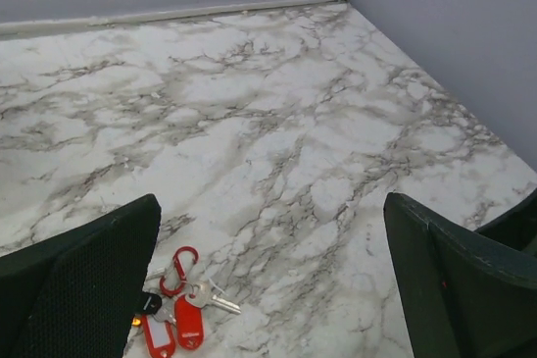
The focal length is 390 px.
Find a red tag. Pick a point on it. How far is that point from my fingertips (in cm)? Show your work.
Where the fingertips would meet: at (272, 202), depth ≈ 14.9 cm
Red tag: at (187, 315), depth ≈ 33.4 cm
Ahead = object depth - fingertip depth = 33.4 - 14.9 = 18.5 cm
Right of the fingertips ≈ -8.3 cm
Down from the fingertips ≈ 12.2 cm
Total distance = √(ahead² + right² + down²) = √(18.5² + (-8.3)² + 12.2²) = 23.7 cm
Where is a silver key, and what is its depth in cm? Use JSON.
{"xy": [201, 296], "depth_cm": 35.1}
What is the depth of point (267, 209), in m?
0.436
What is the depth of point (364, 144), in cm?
55.9
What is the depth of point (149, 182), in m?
0.411
